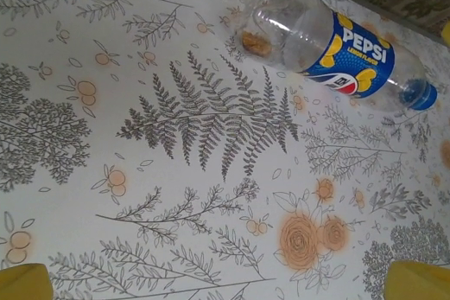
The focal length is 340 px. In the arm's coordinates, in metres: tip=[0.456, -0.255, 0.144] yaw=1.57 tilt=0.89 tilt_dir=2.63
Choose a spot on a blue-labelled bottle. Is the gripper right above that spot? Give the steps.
Blue-labelled bottle: at (288, 28)
Going straight down, the gripper lands at: (108, 269)
Gap right in the image ≈ 0.110 m
Gap up in the image ≈ 0.172 m
Image right, in the arm's axes = (cos(yaw), sin(yaw)) = (cos(1.57), sin(1.57)) = (0.001, 1.000)
Image up, in the arm's axes = (-sin(yaw), cos(yaw)) = (-1.000, 0.001)
Move = gap right × image right + gap up × image up = 0.110 × (0.001, 1.000) + 0.172 × (-1.000, 0.001) = (-0.172, 0.110) m
New position = tip + move = (0.456, -0.255) + (-0.172, 0.110) = (0.284, -0.145) m
Distance to move = √((-0.172)² + 0.110²) = 0.204 m
Lined up (within 0.02 m)? 0.204 ≥ 0.02, so no
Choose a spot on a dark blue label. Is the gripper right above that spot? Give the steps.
Dark blue label: at (355, 66)
Going straight down, the gripper lands at: (108, 269)
Gap right in the image ≈ 0.174 m
Gap up in the image ≈ 0.154 m
Image right, in the arm's axes = (cos(yaw), sin(yaw)) = (cos(1.57), sin(1.57)) = (0.001, 1.000)
Image up, in the arm's axes = (-sin(yaw), cos(yaw)) = (-1.000, 0.001)
Move = gap right × image right + gap up × image up = 0.174 × (0.001, 1.000) + 0.154 × (-1.000, 0.001) = (-0.154, 0.174) m
New position = tip + move = (0.456, -0.255) + (-0.154, 0.174) = (0.302, -0.081) m
Distance to move = √((-0.154)² + 0.174²) = 0.232 m
Lined up (within 0.02 m)? 0.232 ≥ 0.02, so no
